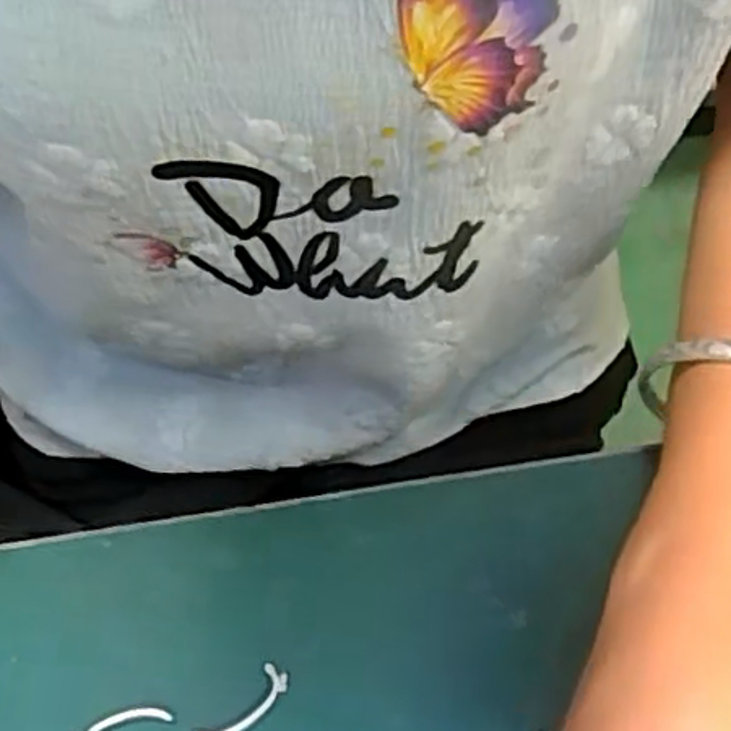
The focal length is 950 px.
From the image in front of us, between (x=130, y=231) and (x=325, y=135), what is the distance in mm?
64

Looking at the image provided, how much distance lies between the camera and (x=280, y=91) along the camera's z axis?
0.713 ft

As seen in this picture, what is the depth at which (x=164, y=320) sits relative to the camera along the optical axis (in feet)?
1.05

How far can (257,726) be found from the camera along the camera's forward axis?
28.8 centimetres

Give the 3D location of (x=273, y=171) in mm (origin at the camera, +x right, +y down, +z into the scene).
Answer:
(-23, -49, 238)

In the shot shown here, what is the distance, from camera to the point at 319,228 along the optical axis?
26.7 centimetres

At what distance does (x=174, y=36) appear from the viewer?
206mm

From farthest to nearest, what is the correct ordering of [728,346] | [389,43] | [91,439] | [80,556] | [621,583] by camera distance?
[91,439] > [80,556] > [728,346] > [621,583] > [389,43]

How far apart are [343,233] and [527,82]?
68mm

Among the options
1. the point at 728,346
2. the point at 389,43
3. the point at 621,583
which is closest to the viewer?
the point at 389,43

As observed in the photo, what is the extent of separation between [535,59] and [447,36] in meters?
0.02

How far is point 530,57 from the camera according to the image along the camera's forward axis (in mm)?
221

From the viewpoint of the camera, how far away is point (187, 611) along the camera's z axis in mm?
302

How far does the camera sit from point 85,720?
0.29 metres

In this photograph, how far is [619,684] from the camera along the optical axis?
0.742 feet

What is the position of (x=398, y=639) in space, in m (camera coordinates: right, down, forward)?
(0.010, 0.084, 0.299)

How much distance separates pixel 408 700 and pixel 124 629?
0.09m

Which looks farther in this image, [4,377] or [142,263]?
[4,377]

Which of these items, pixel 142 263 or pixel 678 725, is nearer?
pixel 678 725

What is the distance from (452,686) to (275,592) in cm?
6.0

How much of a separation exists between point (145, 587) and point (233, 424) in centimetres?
10.9

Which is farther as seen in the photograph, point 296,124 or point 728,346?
point 728,346

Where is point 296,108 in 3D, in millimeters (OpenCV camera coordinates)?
(-16, -61, 220)
